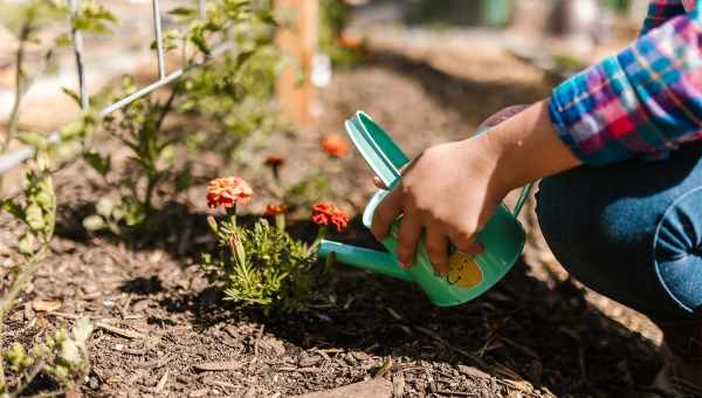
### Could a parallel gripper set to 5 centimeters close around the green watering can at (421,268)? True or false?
false

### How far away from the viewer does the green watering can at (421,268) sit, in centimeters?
Approximately 82.5 centimeters.

